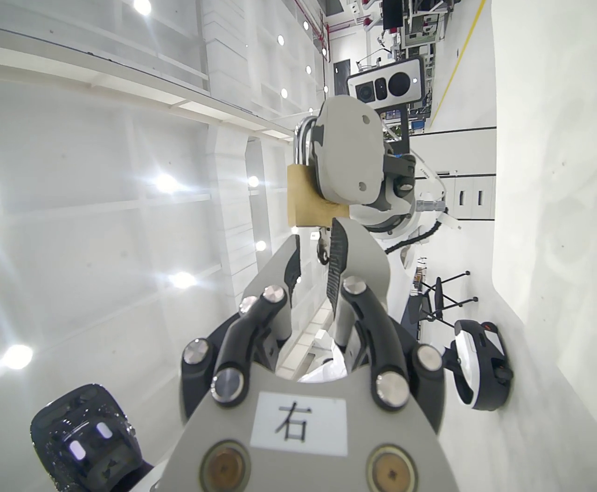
> What's the z-distance of the padlock at (304, 200) from the camera in feet?
~0.4 feet
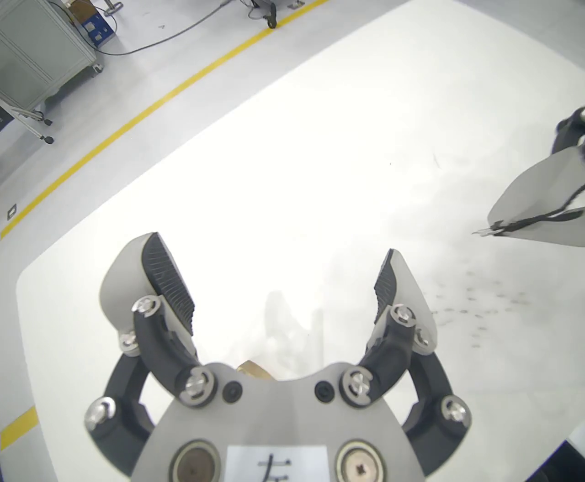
> What's the z-distance of the key at (480, 233) from the camera in feet?
~0.7 feet
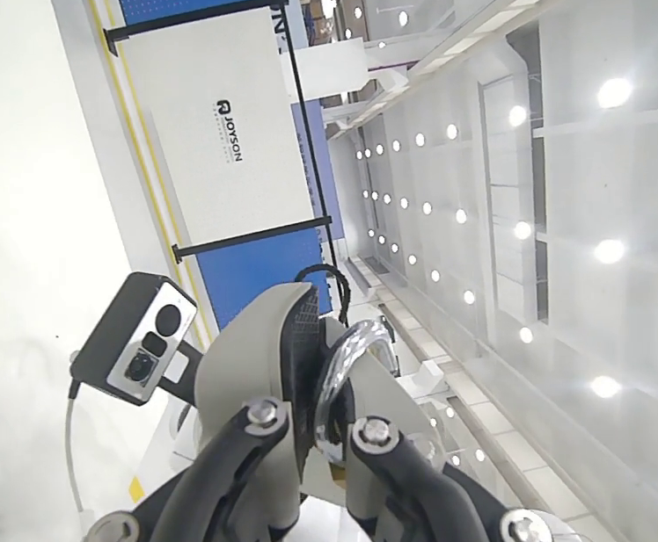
> What's the z-distance of the silver shackle at (349, 357) from the camera in feet?
~0.4 feet
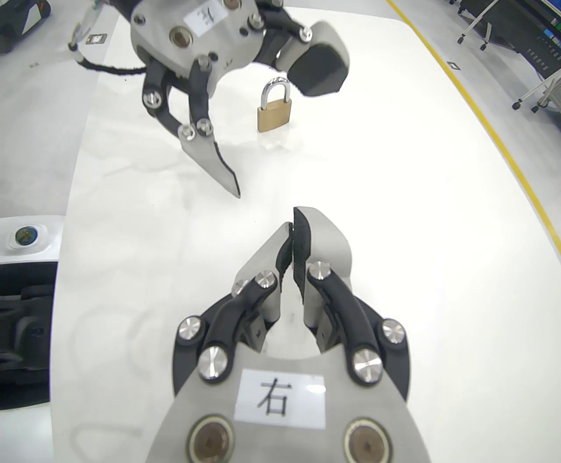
> What's the z-distance of the spot at (112, 420) from the camera in feet?
~0.5 feet
